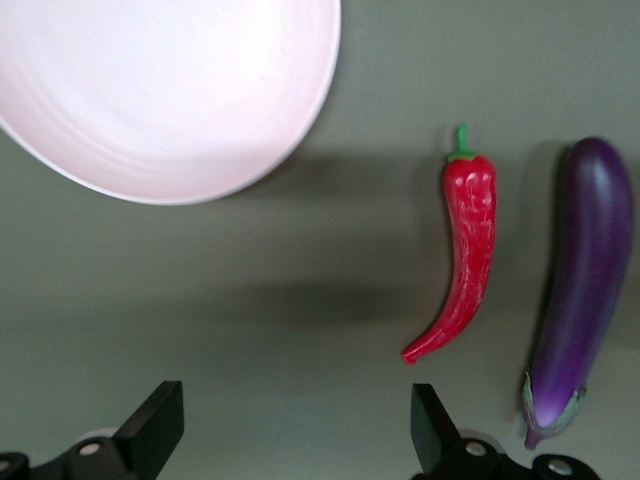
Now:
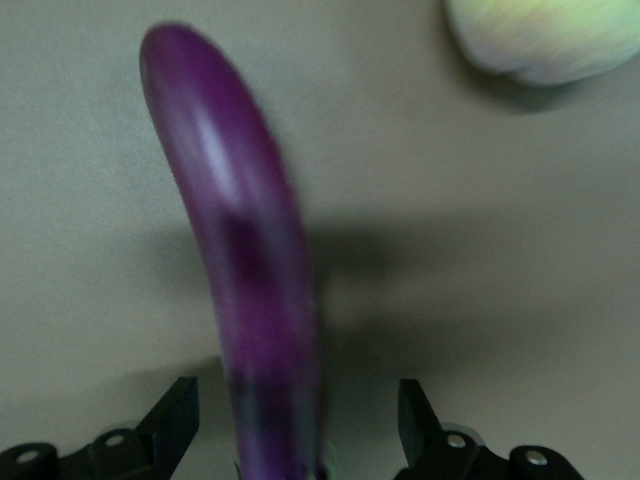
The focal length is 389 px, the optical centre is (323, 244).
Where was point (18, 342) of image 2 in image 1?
[434, 292]
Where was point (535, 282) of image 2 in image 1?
out of view
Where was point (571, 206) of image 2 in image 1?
out of view
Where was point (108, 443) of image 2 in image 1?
on the gripper
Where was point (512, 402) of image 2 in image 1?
out of view
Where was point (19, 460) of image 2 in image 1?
on the gripper
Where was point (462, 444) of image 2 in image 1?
on the gripper
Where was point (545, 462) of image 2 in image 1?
on the gripper
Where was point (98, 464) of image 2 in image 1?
on the gripper
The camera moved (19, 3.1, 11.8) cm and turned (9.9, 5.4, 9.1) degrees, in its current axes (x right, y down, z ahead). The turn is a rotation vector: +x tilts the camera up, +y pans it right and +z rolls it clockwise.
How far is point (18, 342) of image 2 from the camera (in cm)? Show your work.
In image 1: (434, 292)
Lens distortion: small
Corrected for the turn = (434, 292) rotated by (-9.9, -5.4, -9.1) degrees = (410, 344)
Parallax in x = 410 − 18 = 392 px
Pixels from centre = 410 − 323 = 87 px
Depth = (focal length × move right − pixels from centre × move ahead) / parallax = (389 × 19 − 87 × 11.8) / 392 = (7391 − 1026.6) / 392 = 6364.4 / 392 = 16.2 cm
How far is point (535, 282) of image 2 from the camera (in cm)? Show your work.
In image 1: out of view, so can't triangulate
Estimated depth ≈ 19.8 cm
